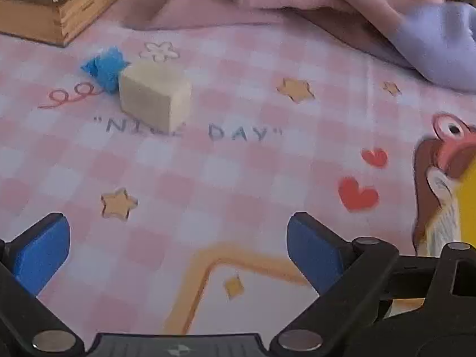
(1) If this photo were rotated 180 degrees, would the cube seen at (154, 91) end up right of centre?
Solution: Yes.
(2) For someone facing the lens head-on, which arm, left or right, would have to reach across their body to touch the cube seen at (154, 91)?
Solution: Left.
